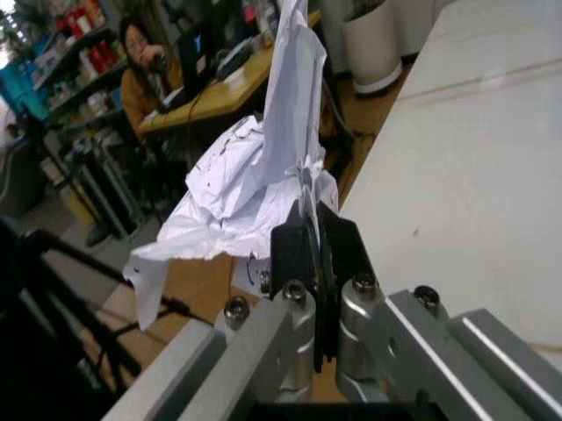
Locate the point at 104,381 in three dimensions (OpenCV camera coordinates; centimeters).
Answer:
(-40.9, 30.3, 66.1)

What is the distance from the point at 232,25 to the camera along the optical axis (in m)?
1.791

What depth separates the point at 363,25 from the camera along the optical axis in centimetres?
208.4

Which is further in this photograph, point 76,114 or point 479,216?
point 76,114

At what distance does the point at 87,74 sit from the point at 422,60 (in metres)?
2.670

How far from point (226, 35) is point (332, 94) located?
71.7 cm

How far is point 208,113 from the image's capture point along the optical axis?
1.291m

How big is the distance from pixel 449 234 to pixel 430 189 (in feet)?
0.228

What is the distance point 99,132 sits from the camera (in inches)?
99.87

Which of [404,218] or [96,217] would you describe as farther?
[96,217]

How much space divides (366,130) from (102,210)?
2.327 m

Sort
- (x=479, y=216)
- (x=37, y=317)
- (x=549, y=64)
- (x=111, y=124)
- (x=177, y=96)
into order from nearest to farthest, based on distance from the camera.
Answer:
(x=479, y=216), (x=549, y=64), (x=37, y=317), (x=177, y=96), (x=111, y=124)

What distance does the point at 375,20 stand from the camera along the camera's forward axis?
2057mm

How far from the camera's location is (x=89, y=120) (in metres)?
2.553

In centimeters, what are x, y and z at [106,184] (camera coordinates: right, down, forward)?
(-148.7, -16.6, 245.6)

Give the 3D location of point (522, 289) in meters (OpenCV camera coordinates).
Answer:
(0.225, 0.055, 0.256)

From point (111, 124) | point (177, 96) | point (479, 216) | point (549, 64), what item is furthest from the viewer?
point (111, 124)

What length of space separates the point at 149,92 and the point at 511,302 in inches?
80.55

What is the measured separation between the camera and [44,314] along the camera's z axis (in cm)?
57.1

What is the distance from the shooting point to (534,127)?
1.197 ft

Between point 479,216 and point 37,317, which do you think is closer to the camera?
point 479,216

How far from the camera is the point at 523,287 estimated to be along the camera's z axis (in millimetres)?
257

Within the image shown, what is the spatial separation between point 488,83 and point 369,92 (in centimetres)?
198.3
